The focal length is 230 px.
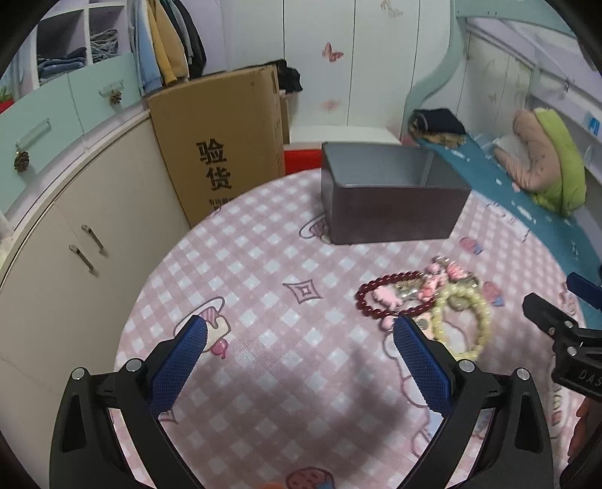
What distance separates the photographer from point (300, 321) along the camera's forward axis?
0.176 meters

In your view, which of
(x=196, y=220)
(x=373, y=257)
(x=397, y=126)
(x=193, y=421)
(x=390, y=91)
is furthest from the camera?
(x=397, y=126)

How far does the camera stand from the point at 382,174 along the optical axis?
0.877ft

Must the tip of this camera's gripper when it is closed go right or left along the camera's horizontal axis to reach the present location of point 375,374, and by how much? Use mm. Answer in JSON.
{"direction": "right", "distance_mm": 52}

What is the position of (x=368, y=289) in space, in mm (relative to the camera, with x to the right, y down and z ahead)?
(55, 31, 189)

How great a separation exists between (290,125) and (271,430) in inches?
60.53

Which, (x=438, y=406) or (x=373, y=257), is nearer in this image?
(x=438, y=406)

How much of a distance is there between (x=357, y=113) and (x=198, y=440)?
161.2 cm

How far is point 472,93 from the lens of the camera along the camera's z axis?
1.007 m

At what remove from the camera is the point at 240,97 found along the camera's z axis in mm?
594

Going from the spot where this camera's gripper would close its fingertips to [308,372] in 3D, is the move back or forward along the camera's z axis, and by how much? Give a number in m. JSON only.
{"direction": "forward", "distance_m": 0.018}

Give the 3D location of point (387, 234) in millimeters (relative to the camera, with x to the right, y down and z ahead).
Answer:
(83, -17, 218)

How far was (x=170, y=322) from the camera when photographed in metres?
0.174

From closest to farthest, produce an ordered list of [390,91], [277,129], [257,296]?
1. [257,296]
2. [277,129]
3. [390,91]

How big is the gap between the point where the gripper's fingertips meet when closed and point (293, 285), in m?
0.069

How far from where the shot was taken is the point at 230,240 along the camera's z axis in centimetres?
23.6

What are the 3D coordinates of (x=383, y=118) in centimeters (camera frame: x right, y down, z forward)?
(53.3, -88.3, 129.3)

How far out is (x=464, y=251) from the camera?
0.216m

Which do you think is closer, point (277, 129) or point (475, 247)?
point (475, 247)

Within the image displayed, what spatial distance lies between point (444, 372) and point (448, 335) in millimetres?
121

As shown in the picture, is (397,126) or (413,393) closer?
(413,393)

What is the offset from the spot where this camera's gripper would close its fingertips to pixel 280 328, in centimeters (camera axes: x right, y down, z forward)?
(-1.6, 2.4, 4.2)

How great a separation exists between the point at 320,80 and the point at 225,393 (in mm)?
1504

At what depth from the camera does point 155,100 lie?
0.561 metres

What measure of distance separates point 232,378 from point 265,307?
0.064 metres

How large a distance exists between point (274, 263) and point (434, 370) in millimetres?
168

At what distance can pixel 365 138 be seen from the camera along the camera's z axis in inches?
47.04
